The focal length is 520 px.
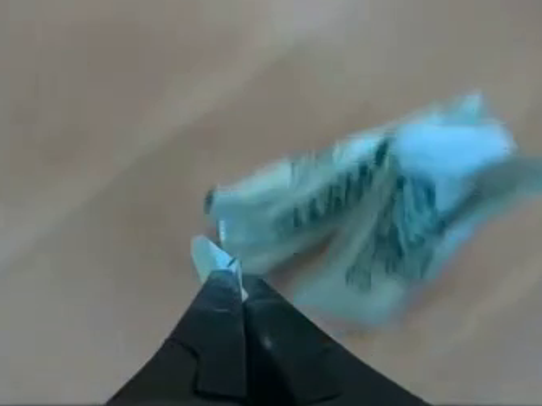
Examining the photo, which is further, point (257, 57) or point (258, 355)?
point (257, 57)

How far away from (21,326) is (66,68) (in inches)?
2.21

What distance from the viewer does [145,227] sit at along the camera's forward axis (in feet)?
0.362

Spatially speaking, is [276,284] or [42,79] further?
[276,284]

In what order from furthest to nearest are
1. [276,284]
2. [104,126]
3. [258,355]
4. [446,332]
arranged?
[446,332] > [276,284] > [104,126] > [258,355]

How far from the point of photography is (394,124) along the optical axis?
0.123 meters

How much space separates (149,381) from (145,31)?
6.7 cm

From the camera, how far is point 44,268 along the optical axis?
0.345ft

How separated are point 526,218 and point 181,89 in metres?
0.094

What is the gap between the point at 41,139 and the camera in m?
0.098

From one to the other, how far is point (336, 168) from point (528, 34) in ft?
0.191

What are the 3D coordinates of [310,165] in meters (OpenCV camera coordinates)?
(0.008, -0.008, 0.109)

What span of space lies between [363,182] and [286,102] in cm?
2.4

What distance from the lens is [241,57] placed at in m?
0.107

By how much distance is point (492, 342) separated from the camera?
15.1 centimetres

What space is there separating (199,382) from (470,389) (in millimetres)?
114

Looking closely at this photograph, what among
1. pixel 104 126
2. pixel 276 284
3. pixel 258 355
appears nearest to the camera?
pixel 258 355

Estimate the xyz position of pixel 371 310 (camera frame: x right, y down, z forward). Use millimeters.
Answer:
(23, 26, 129)

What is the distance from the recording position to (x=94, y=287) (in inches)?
4.33

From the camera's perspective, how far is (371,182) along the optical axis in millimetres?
109

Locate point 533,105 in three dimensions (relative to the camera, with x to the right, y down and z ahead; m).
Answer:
(0.061, -0.023, 0.134)

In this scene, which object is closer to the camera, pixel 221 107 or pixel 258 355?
pixel 258 355

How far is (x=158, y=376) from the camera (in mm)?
64
